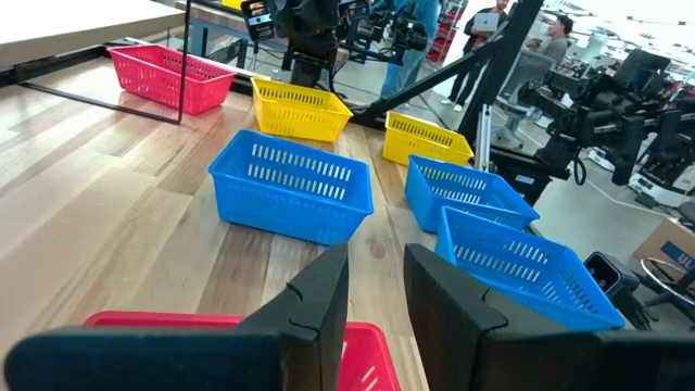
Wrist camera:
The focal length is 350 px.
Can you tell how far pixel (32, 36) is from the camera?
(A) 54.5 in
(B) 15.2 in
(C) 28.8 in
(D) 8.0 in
D

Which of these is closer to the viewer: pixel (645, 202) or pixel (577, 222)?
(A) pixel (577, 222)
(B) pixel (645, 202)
A

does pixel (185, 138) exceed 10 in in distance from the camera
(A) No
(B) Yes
B

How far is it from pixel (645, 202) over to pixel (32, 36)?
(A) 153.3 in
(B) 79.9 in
A

